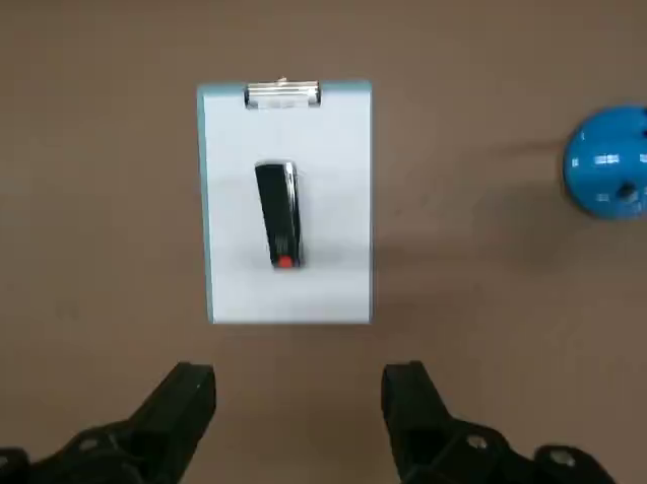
| the stapler at (x=277, y=214) z-depth | 17.1 in |
| depth of the paper at (x=333, y=202) | 19.9 in |
| the spot at pixel (x=223, y=88) distance from lens | 19.4 in |
| the spot at pixel (x=183, y=175) depth from viewpoint | 20.1 in |
| the spot at pixel (x=604, y=93) behind the spot at pixel (x=471, y=444) (depth) | 15.3 in |
| the spot at pixel (x=64, y=231) depth (from camera) | 20.7 in |
